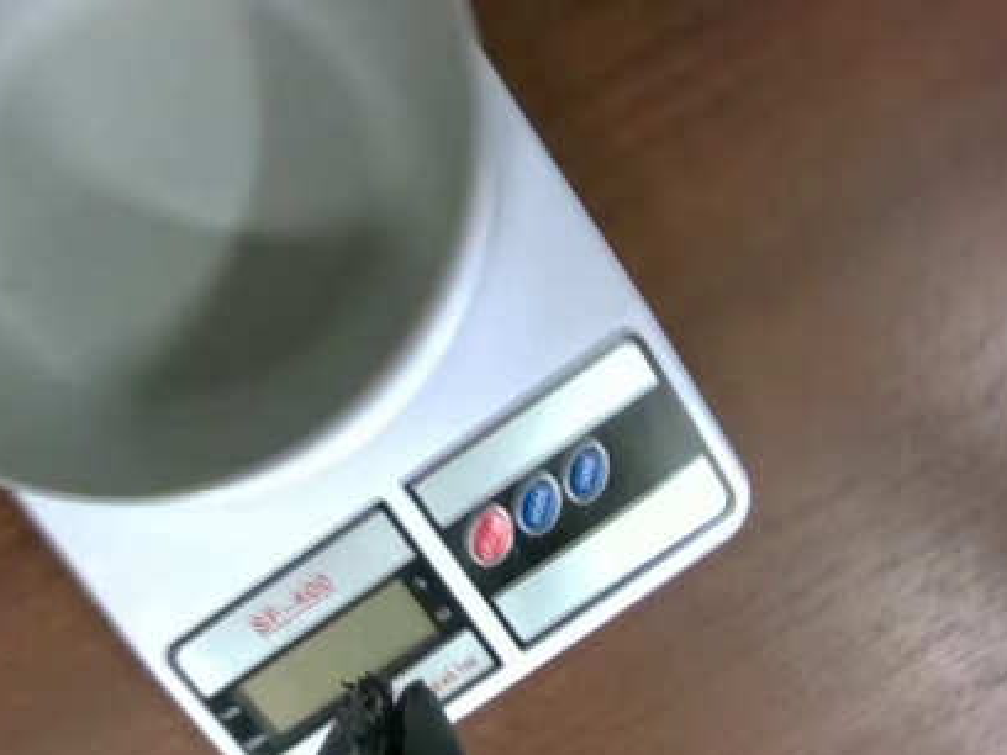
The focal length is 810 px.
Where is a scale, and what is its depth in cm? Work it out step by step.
Location: (541, 492)
Edges: (142, 660), (634, 287)
Size in pixels = √((634 - 142)² + (660 - 287)²) = 617 px
Physical size ≈ 15.3 cm
Depth = focal length × physical size / size in pixels = 810 × 15.3 / 617 = 20.1 cm
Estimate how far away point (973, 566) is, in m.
0.23
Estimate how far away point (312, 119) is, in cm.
16.9
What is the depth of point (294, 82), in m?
0.17
